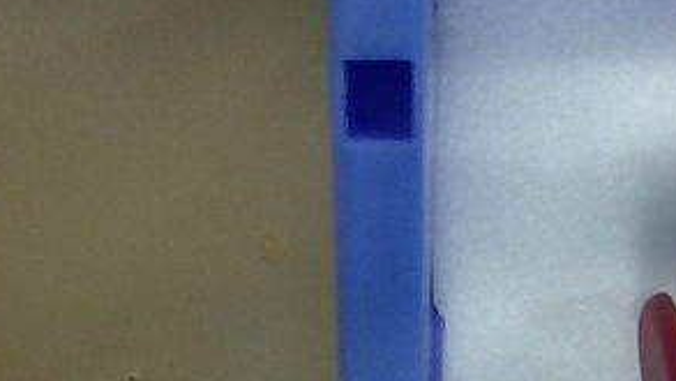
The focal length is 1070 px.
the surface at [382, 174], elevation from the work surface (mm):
137
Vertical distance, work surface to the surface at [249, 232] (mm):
0
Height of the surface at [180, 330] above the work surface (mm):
0
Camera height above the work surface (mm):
264
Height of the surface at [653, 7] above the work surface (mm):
24
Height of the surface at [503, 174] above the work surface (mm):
25
